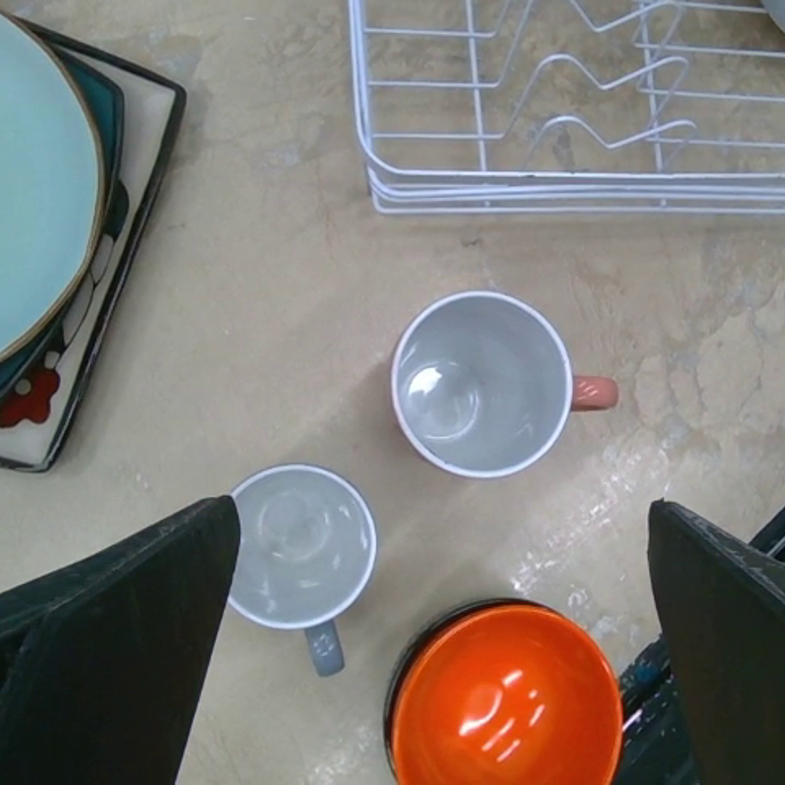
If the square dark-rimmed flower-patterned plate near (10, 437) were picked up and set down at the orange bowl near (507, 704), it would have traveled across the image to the right.
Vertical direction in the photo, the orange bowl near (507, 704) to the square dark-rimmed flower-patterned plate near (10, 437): up.
